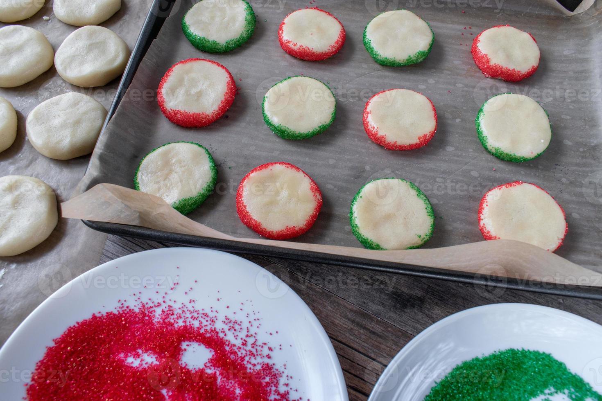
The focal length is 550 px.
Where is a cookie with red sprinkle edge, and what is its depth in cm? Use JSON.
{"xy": [522, 216], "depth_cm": 33.9}
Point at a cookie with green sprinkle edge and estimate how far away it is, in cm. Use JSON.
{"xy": [391, 215], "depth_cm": 33.8}
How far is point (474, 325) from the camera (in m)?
0.293
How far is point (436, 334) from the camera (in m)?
0.286
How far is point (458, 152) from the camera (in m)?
0.369
